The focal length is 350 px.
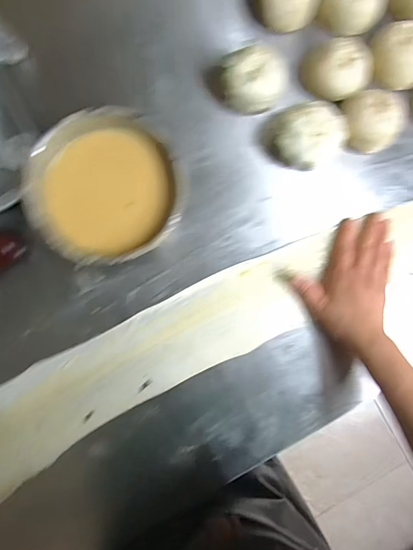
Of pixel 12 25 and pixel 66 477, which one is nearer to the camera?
pixel 12 25

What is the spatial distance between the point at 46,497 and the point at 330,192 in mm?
627

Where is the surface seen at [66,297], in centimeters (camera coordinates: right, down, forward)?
(-17.8, 2.9, 44.4)

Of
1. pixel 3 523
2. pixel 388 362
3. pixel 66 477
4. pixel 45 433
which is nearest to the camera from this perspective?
pixel 388 362

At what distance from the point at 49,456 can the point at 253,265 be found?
0.346m

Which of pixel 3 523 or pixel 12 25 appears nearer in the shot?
pixel 12 25

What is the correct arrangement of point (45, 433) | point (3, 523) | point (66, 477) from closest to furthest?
point (45, 433)
point (3, 523)
point (66, 477)

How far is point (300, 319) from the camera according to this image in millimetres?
445

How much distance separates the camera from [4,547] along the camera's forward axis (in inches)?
19.67

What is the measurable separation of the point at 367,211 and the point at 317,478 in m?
1.118

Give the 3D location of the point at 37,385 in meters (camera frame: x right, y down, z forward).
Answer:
(-0.209, 0.138, 0.434)

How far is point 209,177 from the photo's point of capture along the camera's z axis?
1.529ft

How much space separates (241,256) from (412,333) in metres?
0.313

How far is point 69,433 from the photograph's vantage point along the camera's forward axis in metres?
0.432

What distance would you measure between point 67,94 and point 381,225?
461mm

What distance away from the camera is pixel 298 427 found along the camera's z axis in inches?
17.59

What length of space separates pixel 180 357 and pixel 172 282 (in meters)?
0.096

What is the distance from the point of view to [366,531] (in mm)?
1284

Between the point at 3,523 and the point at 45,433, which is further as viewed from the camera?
the point at 3,523

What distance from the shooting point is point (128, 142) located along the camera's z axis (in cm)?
40.7

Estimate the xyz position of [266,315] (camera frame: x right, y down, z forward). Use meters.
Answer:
(0.078, 0.052, 0.450)

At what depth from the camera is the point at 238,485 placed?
1.661 feet

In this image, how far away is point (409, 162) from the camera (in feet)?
1.548
